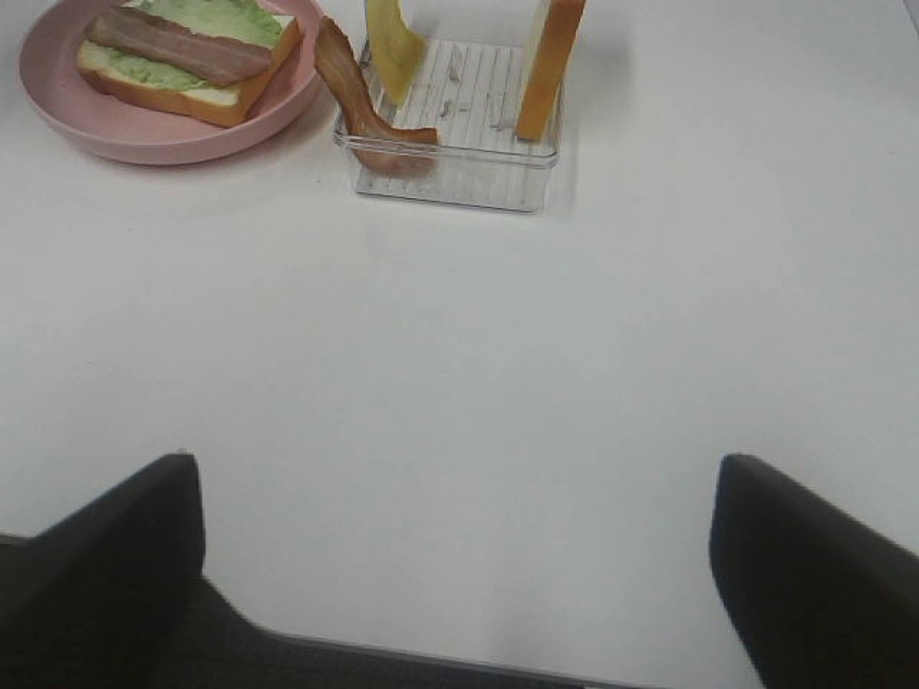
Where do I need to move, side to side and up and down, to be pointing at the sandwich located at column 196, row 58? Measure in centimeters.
You'd go 16.2 centimetres to the left and 6.3 centimetres up.
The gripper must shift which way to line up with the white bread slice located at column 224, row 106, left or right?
Easy: left.
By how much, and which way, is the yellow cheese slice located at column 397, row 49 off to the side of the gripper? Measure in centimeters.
My estimate is 3.4 centimetres to the left.
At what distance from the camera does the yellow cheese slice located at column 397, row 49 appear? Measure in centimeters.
Roughly 49.5 centimetres from the viewpoint.
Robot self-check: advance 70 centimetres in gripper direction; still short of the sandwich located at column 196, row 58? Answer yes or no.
No
